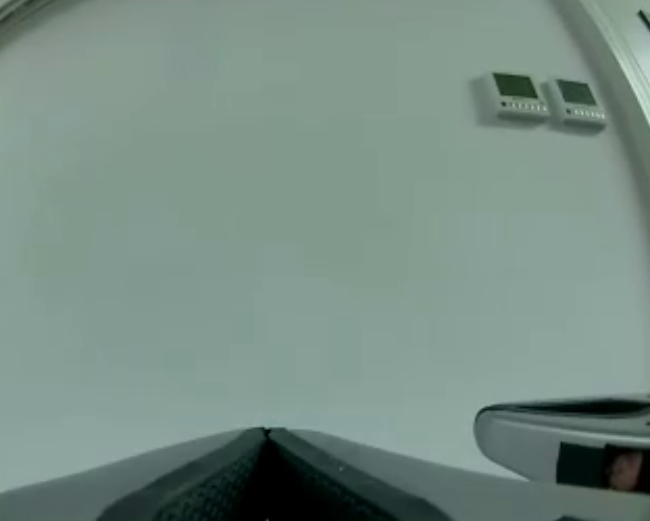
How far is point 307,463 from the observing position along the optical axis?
0.260 feet

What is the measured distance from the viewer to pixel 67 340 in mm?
406

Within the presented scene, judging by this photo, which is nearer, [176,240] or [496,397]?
[496,397]

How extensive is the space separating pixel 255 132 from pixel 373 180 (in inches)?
8.12

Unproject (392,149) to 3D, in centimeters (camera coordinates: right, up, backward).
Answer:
(10.0, 16.1, -45.0)

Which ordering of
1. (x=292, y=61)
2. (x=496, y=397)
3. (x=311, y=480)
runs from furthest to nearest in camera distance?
1. (x=292, y=61)
2. (x=496, y=397)
3. (x=311, y=480)

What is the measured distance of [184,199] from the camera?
0.459 meters

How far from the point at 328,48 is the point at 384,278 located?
0.429m

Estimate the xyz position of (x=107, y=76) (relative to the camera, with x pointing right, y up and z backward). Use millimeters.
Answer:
(-500, 460, -585)

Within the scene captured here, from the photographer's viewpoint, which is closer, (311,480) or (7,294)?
(311,480)

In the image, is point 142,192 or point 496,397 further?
point 142,192

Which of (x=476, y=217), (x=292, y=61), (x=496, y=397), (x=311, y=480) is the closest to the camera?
(x=311, y=480)

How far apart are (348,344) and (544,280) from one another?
0.270 m

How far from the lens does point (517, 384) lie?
0.351 meters

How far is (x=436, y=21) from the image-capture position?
52.6cm

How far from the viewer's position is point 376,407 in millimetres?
355

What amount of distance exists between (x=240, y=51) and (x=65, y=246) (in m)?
0.510

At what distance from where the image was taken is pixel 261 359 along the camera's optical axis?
38.0 centimetres

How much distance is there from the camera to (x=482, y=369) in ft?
1.178

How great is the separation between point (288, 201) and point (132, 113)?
0.407 meters

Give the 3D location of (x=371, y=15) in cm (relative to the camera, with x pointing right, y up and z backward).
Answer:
(10.8, 47.8, -54.3)

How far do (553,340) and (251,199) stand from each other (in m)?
0.448

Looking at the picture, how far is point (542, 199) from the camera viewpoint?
414 millimetres
